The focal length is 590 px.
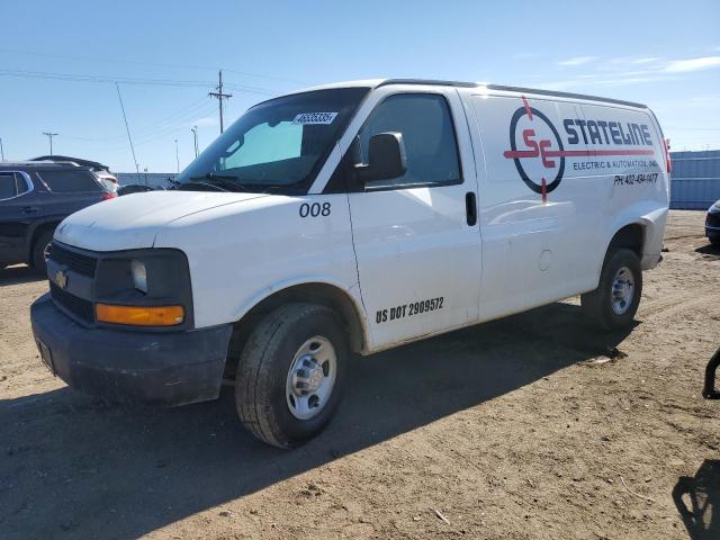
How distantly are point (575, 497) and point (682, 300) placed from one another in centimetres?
539

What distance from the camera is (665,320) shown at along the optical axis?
660cm

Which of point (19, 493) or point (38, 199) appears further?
point (38, 199)

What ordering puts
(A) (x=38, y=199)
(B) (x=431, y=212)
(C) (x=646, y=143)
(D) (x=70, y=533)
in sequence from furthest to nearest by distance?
(A) (x=38, y=199)
(C) (x=646, y=143)
(B) (x=431, y=212)
(D) (x=70, y=533)

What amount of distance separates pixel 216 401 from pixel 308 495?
143 cm

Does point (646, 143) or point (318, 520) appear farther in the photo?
point (646, 143)

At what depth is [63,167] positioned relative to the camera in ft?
33.0

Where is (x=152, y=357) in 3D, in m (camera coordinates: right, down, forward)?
(-1.06, 0.45, 3.03)

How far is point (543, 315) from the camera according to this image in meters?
6.84

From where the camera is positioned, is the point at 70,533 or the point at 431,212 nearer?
the point at 70,533

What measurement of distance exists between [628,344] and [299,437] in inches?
144

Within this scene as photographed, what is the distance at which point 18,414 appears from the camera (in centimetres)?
411

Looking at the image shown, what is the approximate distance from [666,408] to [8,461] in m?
4.33

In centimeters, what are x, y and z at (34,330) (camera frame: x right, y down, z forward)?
(-207, 38, 376)

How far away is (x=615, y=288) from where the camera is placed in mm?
6125

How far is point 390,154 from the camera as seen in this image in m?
3.64

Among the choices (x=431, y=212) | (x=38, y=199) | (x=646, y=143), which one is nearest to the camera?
(x=431, y=212)

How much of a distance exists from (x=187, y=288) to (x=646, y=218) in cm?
492

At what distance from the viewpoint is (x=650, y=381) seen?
475cm

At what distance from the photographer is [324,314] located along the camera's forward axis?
142 inches

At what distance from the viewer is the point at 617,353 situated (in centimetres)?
542

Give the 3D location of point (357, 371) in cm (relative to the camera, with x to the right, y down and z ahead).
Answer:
(-2, 86, 499)

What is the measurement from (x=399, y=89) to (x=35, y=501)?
330 centimetres
